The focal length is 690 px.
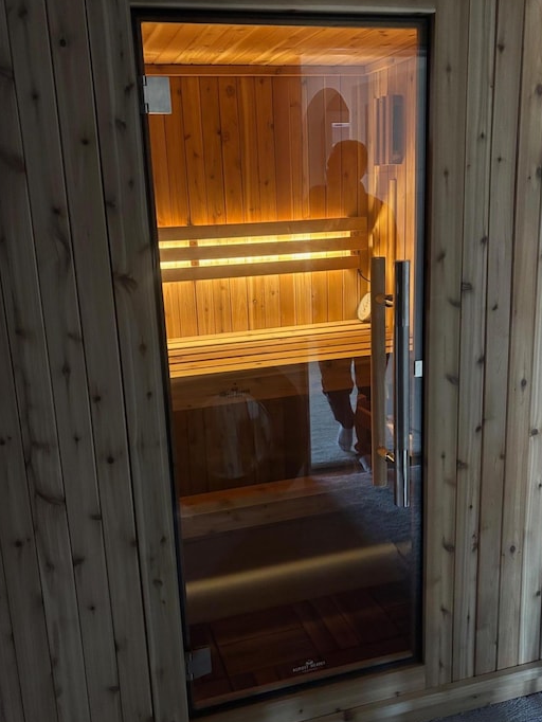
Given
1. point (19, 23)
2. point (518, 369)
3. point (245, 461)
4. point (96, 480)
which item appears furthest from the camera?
point (245, 461)

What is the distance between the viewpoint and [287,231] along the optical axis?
6.58 feet

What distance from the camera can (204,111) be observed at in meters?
1.89

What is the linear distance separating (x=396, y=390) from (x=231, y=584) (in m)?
0.76

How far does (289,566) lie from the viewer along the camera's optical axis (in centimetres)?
211

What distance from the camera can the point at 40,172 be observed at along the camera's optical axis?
138cm

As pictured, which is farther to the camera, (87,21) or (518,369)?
(518,369)

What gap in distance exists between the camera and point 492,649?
2.04 m

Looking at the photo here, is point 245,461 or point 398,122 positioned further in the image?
point 245,461

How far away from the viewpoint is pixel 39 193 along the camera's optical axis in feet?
4.54

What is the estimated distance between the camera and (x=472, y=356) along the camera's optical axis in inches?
70.6

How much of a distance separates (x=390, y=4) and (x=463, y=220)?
0.52 meters

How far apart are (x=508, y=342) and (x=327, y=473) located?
699 mm

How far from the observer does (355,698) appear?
1.93m

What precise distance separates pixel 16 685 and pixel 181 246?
1.14m

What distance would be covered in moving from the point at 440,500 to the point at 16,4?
1520 millimetres

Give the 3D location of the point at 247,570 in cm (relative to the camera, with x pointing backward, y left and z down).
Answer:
(-207, 7, 62)

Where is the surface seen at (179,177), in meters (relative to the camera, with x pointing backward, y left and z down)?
(-1.87, 0.25, -0.50)

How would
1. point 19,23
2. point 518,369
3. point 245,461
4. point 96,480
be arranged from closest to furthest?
point 19,23, point 96,480, point 518,369, point 245,461

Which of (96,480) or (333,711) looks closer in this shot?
(96,480)

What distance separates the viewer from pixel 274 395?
2113 mm

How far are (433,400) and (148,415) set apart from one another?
0.74 metres

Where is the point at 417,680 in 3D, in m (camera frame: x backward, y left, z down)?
(-1.99, -0.42, 0.91)
